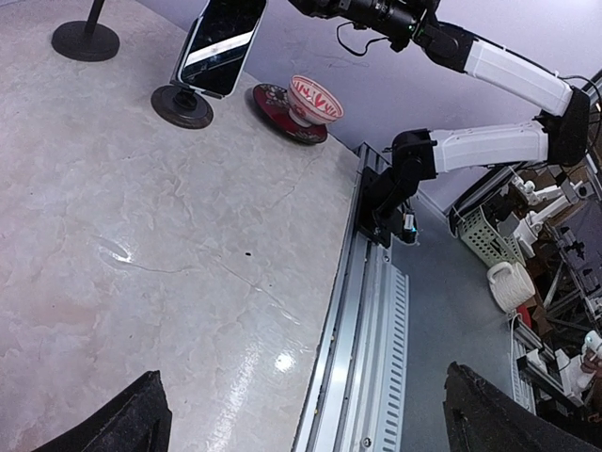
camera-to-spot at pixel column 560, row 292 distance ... 115.1 in
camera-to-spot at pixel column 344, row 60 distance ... 25.0 in
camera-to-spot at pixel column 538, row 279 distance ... 123.3 in
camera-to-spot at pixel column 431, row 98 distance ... 25.3 in
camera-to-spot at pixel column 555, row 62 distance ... 20.2 in
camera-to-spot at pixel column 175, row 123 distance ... 15.5 in
